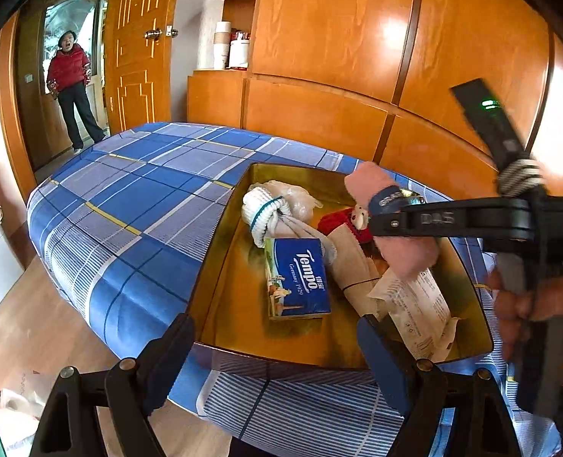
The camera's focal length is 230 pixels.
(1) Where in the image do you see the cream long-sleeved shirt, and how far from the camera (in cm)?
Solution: No cream long-sleeved shirt in view.
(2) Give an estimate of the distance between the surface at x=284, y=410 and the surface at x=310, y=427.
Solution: Around 2.5cm.
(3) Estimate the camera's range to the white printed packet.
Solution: Around 18.3cm.
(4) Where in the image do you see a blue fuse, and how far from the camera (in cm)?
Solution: Blue fuse not found.
